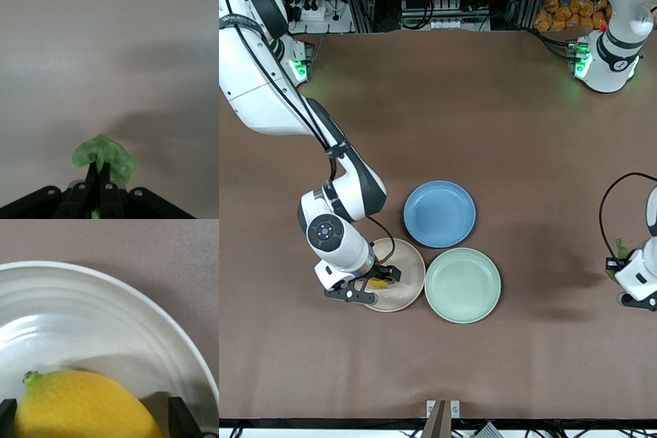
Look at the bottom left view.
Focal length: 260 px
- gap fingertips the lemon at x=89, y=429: 60 mm
